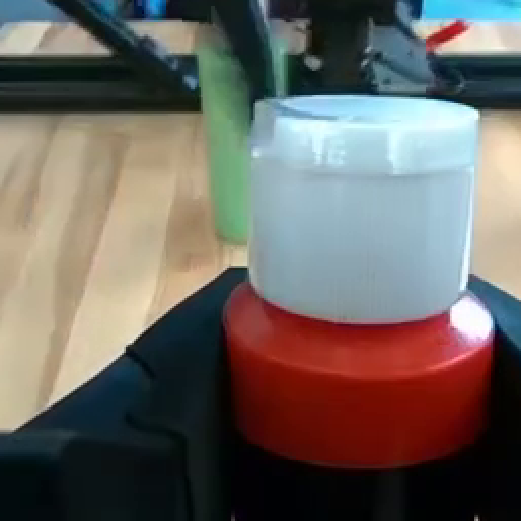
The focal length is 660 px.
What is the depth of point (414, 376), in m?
0.072
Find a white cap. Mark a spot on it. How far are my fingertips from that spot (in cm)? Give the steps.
Where the fingertips would meet: at (356, 298), depth ≈ 10.9 cm
White cap: at (361, 159), depth ≈ 6.9 cm
Forward = object depth − fingertip depth = 6.9 − 10.9 = -4.0 cm
Right of the fingertips ≈ -0.3 cm
Down from the fingertips ≈ -2.1 cm
Total distance = √(forward² + right² + down²) = √((-4.0)² + (-0.3)² + (-2.1)²) = 4.5 cm
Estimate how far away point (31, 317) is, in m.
0.399
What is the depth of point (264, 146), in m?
0.074
